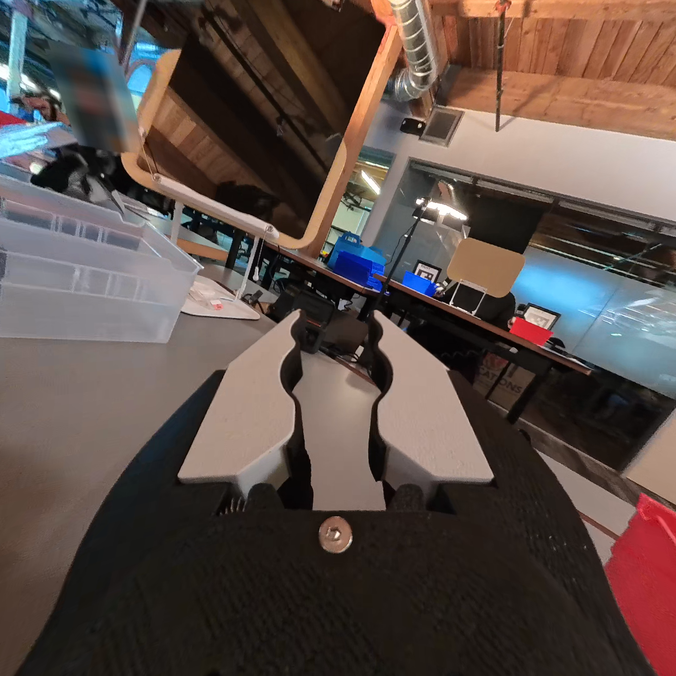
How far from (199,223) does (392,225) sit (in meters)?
2.504

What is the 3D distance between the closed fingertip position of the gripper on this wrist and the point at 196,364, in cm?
23.8

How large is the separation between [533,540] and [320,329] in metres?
0.442

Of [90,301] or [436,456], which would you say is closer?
[436,456]

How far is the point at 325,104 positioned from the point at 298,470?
60.2 cm

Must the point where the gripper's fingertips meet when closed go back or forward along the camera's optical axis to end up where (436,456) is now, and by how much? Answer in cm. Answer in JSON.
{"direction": "back", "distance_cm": 8.6}

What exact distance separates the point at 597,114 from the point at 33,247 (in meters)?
4.417

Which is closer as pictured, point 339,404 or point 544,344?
point 339,404

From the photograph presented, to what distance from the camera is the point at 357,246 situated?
7.249 ft

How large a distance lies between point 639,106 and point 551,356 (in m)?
3.197

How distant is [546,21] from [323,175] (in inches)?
146.63

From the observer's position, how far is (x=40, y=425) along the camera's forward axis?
0.604ft

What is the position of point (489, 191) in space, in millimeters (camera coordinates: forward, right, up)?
(3523, 1887, 1822)

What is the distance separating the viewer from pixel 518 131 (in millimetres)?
3211

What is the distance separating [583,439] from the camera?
315.8 cm

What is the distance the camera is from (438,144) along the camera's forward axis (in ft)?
11.847

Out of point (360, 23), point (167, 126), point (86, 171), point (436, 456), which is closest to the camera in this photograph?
point (436, 456)

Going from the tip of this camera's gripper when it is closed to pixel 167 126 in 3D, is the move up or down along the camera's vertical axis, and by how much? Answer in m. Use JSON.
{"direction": "up", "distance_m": 0.338}

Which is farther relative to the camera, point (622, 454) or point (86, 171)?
point (622, 454)

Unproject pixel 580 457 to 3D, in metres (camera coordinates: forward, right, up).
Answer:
(3.003, 2.567, -1.262)

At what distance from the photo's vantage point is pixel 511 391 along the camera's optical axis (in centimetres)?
352.5

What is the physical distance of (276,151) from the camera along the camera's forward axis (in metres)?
0.505

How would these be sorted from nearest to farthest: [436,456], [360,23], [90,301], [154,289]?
1. [436,456]
2. [90,301]
3. [154,289]
4. [360,23]

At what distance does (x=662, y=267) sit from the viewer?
2.807 m

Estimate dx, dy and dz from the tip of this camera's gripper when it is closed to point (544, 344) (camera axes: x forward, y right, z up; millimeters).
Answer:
(1518, 1217, -54)

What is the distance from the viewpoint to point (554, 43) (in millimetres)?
2667

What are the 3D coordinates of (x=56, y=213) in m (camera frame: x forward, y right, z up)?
(0.354, -0.351, 0.156)
